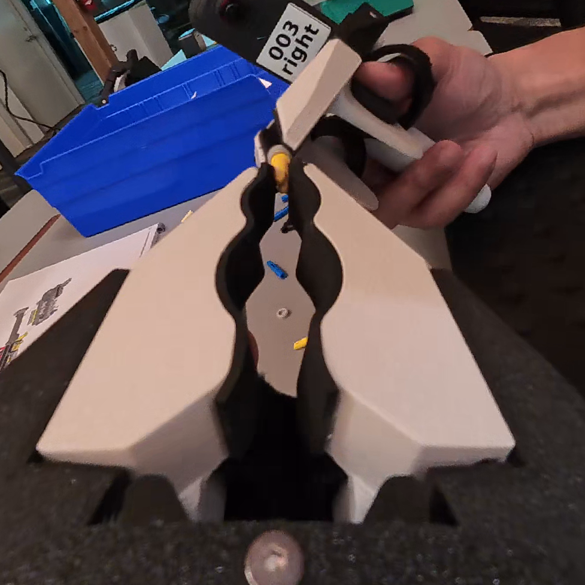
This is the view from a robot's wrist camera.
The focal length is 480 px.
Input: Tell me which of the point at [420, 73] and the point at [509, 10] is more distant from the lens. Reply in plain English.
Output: Of the point at [420, 73] and the point at [509, 10], the more distant from the viewpoint is the point at [509, 10].
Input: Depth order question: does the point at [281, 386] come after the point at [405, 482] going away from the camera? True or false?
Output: True
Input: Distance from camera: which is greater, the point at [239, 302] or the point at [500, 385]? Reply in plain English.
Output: Between the point at [500, 385] and the point at [239, 302], the one that lies farther from the camera is the point at [239, 302].
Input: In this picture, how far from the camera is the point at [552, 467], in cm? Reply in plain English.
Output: The point at [552, 467] sits 6.7 cm from the camera.
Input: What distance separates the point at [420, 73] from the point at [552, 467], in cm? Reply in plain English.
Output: A straight line from the point at [420, 73] to the point at [552, 467] would be 17.9 cm long.
